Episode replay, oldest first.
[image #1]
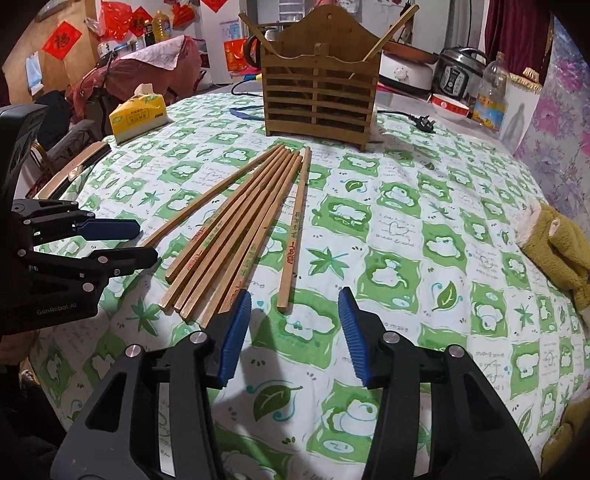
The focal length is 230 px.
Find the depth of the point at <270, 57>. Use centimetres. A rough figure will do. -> In this image, the depth of the point at <270, 57> is roughly 21 centimetres.
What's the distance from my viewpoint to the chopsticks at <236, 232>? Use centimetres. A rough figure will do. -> The chopsticks at <236, 232> appear at a camera distance of 16 centimetres.
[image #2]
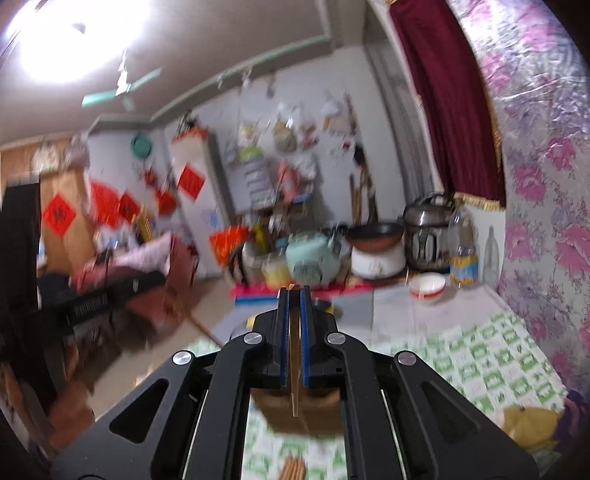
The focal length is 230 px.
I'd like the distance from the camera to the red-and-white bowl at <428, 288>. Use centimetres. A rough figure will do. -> The camera is separated from the red-and-white bowl at <428, 288> by 59 centimetres.
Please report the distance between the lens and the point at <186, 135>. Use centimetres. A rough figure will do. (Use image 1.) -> The camera depth at the point at <186, 135> is 30 centimetres.
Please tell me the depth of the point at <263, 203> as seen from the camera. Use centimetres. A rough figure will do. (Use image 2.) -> The distance between the camera and the point at <263, 203> comes out to 221 centimetres.
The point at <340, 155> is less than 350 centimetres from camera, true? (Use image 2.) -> yes
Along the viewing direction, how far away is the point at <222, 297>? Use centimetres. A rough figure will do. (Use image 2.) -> Along the camera's viewing axis, the point at <222, 297> is 213 centimetres out.
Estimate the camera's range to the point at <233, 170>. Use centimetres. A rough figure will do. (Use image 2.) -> The point at <233, 170> is at a depth of 256 centimetres.
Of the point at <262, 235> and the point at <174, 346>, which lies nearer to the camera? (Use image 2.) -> In the depth comparison of the point at <262, 235> and the point at <174, 346>, the closer one is the point at <174, 346>.
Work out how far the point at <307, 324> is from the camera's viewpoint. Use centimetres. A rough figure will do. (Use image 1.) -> The camera depth at the point at <307, 324> is 12 centimetres.
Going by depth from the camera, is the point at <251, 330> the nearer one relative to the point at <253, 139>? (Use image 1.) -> yes
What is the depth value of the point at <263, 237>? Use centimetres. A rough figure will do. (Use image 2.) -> From where the picture was taken, the point at <263, 237> is about 219 centimetres away.
